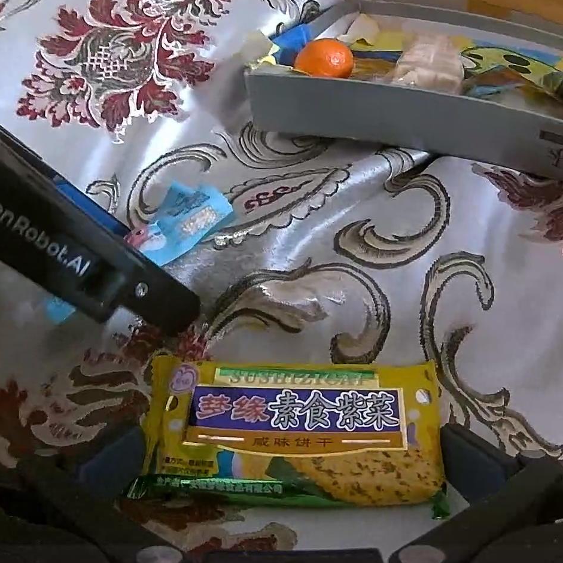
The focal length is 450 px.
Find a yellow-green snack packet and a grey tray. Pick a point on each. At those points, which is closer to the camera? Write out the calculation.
Yellow-green snack packet: pixel (244, 433), depth: about 12.7 cm
Grey tray: pixel (440, 122), depth: about 19.5 cm
Depths: 12.7 < 19.5
Closer: yellow-green snack packet
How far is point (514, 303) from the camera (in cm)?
16.2
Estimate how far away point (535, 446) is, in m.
0.136
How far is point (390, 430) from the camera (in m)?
0.126
